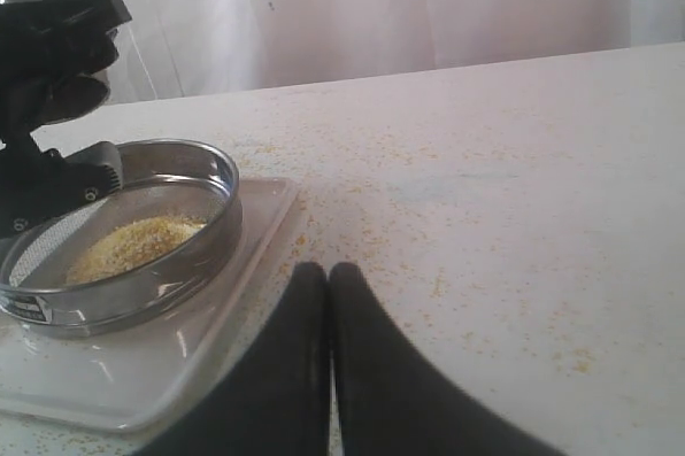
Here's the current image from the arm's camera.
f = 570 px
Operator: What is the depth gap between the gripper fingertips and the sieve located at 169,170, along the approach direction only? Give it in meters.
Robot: 0.407 meters
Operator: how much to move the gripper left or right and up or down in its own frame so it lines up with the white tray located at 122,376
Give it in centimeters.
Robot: left by 12.0 centimeters, down by 17.9 centimeters
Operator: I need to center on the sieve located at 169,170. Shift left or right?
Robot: left
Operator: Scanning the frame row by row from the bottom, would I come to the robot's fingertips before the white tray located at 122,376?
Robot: no
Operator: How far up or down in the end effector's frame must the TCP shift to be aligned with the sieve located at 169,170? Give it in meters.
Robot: down by 0.128 meters
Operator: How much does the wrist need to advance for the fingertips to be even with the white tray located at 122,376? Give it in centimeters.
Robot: 18.7 centimeters
